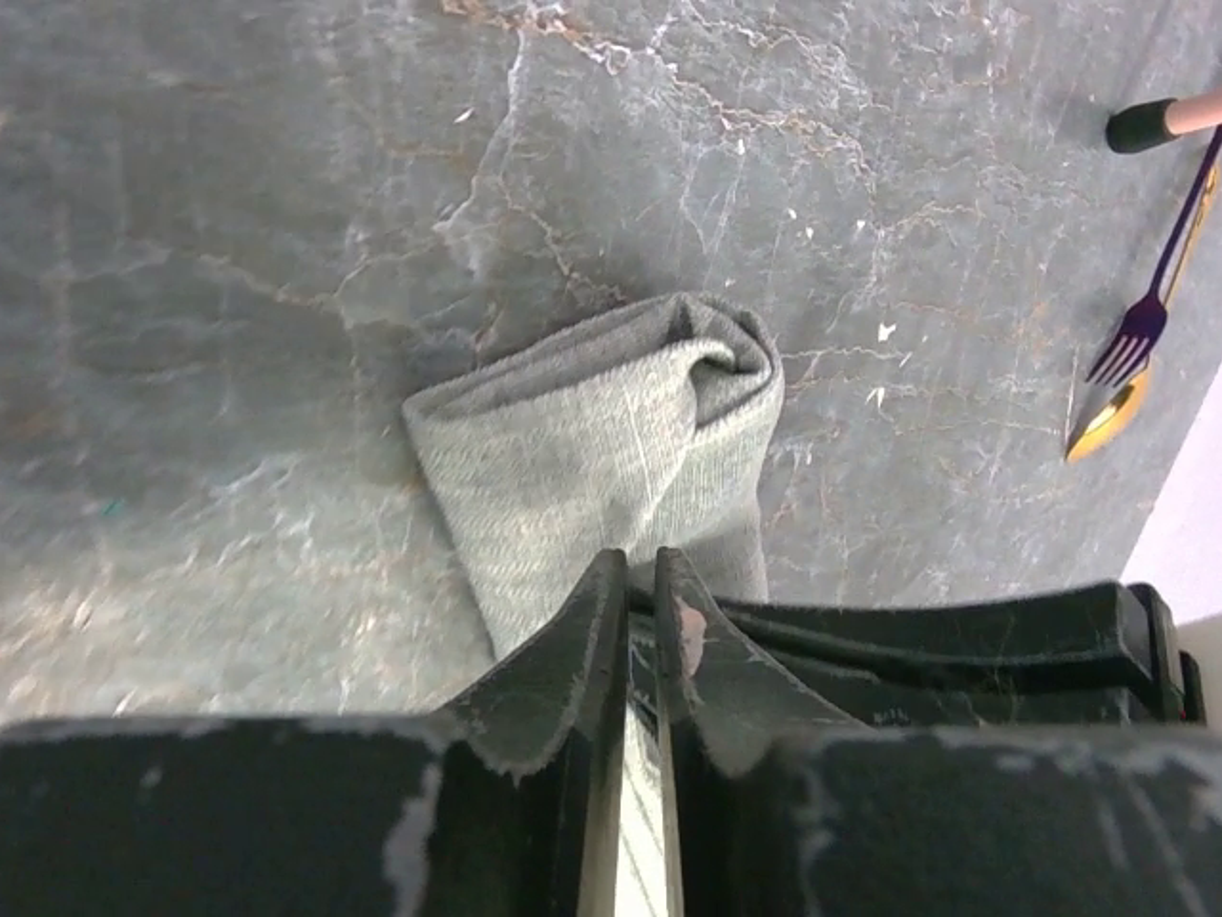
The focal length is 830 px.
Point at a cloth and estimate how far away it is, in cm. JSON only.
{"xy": [587, 444], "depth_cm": 15.9}
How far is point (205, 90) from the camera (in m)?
0.12
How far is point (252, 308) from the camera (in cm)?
13.5
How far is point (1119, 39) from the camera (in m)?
0.34
